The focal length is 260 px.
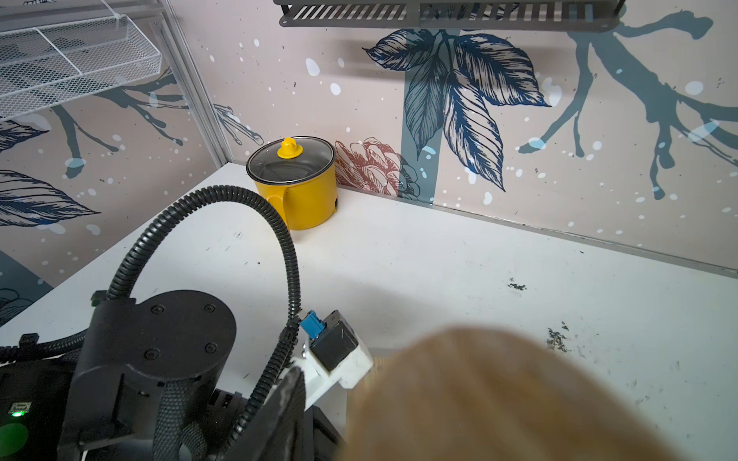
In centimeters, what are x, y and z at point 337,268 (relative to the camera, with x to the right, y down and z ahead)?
(-5.8, 6.5, 48.6)

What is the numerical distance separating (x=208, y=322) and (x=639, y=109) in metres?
0.599

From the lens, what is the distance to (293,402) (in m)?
0.076

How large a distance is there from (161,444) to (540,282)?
0.509 m

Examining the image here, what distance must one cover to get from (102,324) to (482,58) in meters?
0.539

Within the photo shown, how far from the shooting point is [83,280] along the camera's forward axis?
1.613ft

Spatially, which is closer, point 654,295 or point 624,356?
point 624,356

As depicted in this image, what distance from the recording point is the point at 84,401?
12.8 centimetres

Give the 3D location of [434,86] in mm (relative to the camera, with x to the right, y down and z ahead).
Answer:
(121, -248, 484)

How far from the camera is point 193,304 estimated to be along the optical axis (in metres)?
0.168

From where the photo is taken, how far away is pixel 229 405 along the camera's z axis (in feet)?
0.668

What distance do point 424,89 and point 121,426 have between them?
0.550m

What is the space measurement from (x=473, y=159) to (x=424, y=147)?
10.2cm

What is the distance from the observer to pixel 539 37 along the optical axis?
391 mm

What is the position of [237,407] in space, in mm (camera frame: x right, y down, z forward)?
(-103, 129, 206)

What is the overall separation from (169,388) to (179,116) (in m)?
0.750

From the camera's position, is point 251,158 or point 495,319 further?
point 251,158

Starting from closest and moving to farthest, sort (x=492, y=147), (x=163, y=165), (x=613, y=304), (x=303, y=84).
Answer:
1. (x=613, y=304)
2. (x=492, y=147)
3. (x=303, y=84)
4. (x=163, y=165)

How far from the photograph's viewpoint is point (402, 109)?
53.2 centimetres

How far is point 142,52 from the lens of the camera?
514mm

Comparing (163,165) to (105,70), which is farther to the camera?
(163,165)

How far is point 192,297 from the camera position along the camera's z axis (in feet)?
0.564

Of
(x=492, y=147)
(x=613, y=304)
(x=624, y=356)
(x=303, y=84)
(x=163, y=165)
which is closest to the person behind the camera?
(x=624, y=356)
